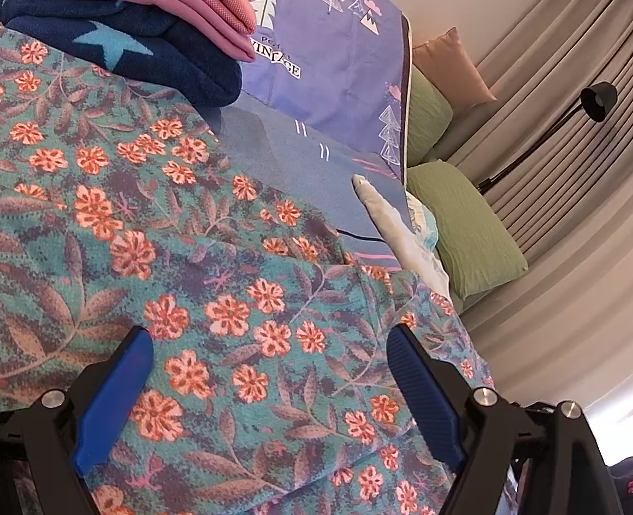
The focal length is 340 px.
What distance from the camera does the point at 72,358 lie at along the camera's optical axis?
0.080 m

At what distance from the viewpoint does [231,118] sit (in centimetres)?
25.9

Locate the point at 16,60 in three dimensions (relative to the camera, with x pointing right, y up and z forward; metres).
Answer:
(-0.170, 0.114, 0.109)

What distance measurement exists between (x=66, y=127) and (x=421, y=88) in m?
1.258

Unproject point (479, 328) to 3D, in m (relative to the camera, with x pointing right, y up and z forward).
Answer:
(0.636, -0.278, 1.180)

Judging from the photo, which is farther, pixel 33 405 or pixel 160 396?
pixel 160 396

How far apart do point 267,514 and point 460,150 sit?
154.0 cm

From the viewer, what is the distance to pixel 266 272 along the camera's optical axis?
169mm

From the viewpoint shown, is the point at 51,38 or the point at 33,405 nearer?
the point at 33,405

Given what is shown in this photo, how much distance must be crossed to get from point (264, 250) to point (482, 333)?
1233 mm

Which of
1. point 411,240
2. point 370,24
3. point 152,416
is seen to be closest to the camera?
point 152,416

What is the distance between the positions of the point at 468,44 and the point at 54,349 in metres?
1.742

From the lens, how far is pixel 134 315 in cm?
10.7

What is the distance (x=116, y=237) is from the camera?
114 millimetres

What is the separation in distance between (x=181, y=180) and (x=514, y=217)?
1.278 m

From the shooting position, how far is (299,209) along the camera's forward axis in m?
0.232

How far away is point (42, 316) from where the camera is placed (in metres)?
0.079

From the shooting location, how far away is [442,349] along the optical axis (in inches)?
10.04

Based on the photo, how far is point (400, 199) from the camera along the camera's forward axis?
0.659 m

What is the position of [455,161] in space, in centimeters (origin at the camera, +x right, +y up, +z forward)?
(63.2, 41.6, 137.4)

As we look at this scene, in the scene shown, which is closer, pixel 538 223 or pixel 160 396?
pixel 160 396

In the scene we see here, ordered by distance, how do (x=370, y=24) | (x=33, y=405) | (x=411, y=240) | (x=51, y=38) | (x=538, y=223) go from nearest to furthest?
(x=33, y=405) < (x=51, y=38) < (x=411, y=240) < (x=370, y=24) < (x=538, y=223)

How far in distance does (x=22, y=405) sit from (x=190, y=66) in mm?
229
